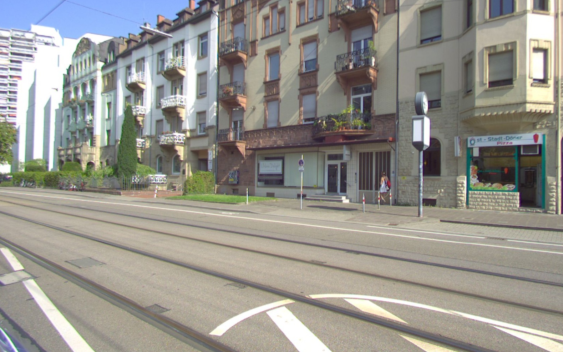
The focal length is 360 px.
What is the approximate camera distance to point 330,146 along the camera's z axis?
22.5 m

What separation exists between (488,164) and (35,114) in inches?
3191

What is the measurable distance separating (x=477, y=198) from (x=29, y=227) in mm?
17782

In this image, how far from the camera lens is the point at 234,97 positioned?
28.0 meters

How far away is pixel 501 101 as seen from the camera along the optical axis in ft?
50.4

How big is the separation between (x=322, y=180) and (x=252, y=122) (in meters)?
7.75

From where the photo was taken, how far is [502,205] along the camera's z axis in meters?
16.1

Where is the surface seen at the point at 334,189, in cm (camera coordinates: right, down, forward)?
(389, 93, 2583)

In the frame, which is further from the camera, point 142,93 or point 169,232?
point 142,93

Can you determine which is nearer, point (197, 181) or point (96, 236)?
point (96, 236)

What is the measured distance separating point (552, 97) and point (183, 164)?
92.0 ft

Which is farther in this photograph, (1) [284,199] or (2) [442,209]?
(1) [284,199]

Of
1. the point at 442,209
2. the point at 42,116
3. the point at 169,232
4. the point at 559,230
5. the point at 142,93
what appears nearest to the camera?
the point at 169,232

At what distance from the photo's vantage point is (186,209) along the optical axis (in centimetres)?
1973

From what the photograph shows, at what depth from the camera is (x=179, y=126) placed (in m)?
34.6

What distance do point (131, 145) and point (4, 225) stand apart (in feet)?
68.4

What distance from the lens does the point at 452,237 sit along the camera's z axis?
1047cm

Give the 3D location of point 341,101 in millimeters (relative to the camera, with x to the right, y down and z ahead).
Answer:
(3799, -4569, 22325)

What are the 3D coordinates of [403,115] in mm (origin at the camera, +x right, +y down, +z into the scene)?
(6809, -3265, 19511)

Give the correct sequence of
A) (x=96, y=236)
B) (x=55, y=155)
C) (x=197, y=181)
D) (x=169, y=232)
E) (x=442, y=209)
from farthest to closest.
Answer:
(x=55, y=155), (x=197, y=181), (x=442, y=209), (x=169, y=232), (x=96, y=236)

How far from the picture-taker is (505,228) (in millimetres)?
12216

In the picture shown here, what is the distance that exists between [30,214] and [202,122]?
19251 mm

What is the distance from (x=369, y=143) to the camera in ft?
67.4
